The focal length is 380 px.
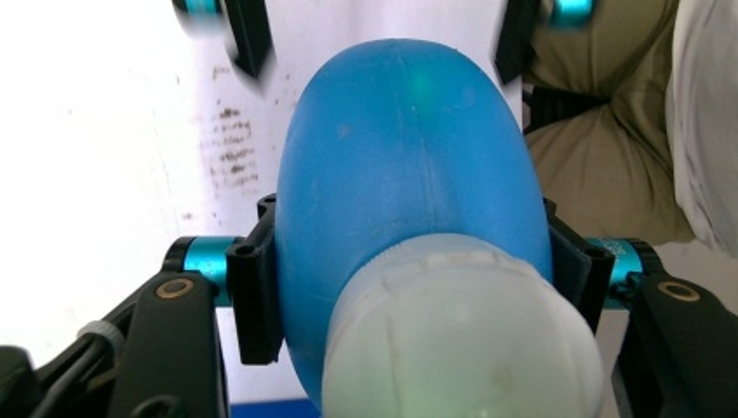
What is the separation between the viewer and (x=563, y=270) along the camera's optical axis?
0.287 ft

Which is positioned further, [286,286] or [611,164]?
[611,164]

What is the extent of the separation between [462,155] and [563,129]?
0.468m

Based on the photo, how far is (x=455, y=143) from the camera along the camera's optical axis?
8.0cm

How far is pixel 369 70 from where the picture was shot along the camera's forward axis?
0.291 feet

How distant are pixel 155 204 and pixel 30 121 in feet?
0.387

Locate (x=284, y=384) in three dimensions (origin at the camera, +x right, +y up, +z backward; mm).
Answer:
(-79, -164, -353)

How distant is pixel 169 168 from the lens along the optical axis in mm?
314

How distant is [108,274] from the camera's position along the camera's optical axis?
331 millimetres

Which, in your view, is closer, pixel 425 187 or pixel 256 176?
pixel 425 187

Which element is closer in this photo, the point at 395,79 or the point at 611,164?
the point at 395,79

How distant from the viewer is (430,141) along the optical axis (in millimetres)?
80

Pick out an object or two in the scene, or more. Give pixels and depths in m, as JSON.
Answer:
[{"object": "whitish cap", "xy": [462, 340], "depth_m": 0.051}, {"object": "bottle", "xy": [409, 164], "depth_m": 0.078}]

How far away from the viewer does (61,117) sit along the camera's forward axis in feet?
1.004

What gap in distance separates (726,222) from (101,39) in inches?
23.02

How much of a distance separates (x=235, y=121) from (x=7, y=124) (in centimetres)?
18.6

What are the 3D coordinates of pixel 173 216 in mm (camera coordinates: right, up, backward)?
(-168, -7, -322)

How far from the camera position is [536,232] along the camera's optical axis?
0.274ft
